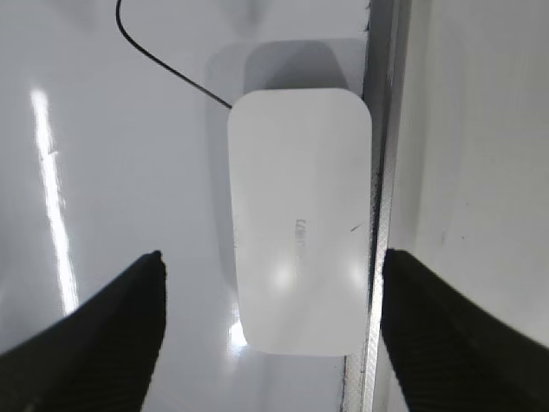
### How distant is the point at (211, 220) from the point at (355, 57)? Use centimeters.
Roughly 11.0 centimeters

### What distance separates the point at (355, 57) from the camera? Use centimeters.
Roughly 19.4 centimeters

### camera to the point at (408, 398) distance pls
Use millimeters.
Roughly 103 millimeters

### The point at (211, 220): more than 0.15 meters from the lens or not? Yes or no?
Yes

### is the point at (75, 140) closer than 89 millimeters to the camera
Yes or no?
No

